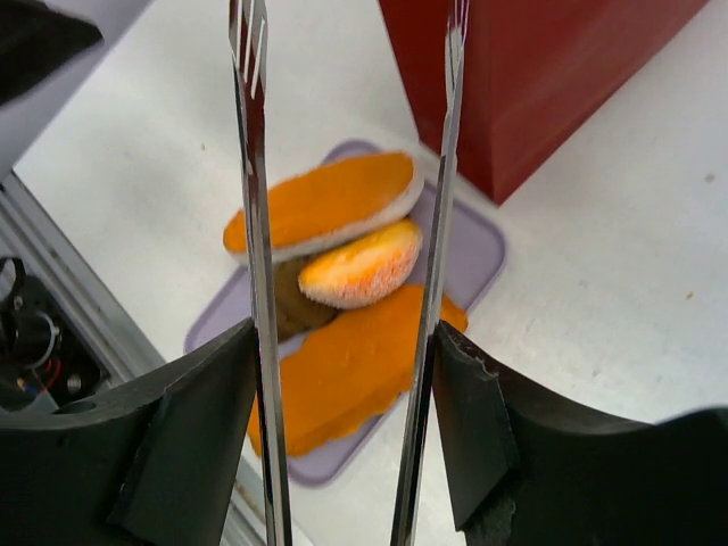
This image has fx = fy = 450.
The point at (584,114) has a depth from the camera of 0.400 m.
Comparing the point at (443,378) and the point at (220,129), the smaller distance from the camera belongs to the point at (443,378).
Looking through the camera, the point at (407,378) is about 0.378 m away.
